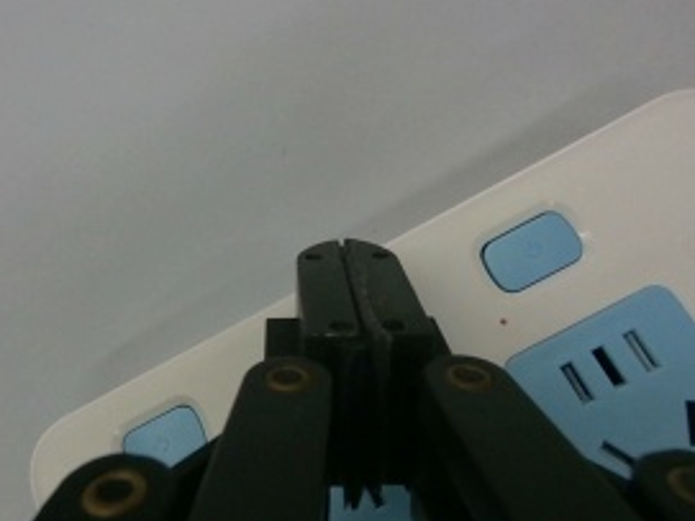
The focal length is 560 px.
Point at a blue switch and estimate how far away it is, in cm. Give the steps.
Pixel: (537, 247)
Edges: (491, 272), (573, 231)
Size in pixels = √((573 − 491)² + (272 − 231)²) = 92 px
Real size ≈ 1.8 cm
Distance from the camera = focal length × real size / size in pixels = 560 × 1.8 / 92 = 11.0 cm
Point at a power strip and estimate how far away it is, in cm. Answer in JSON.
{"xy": [675, 206], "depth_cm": 10.7}
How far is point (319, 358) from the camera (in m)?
0.08
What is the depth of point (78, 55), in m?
0.18
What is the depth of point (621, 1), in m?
0.15
